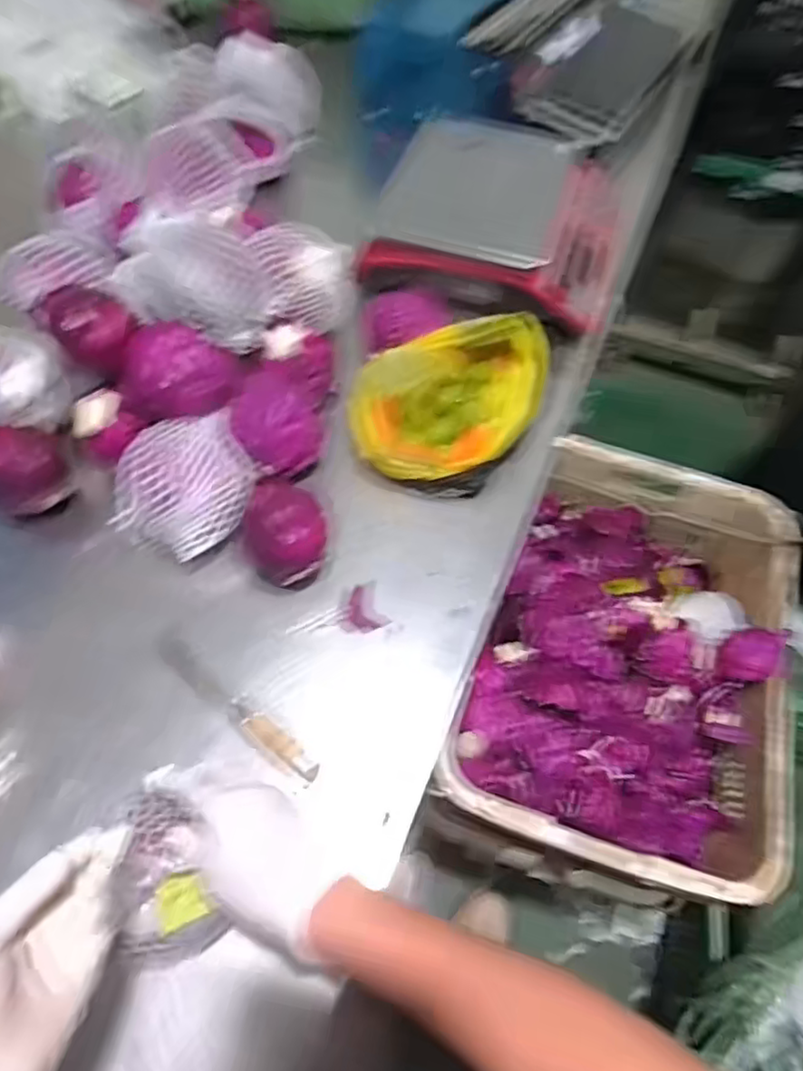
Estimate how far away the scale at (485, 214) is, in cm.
89.8
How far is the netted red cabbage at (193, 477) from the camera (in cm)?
65.7
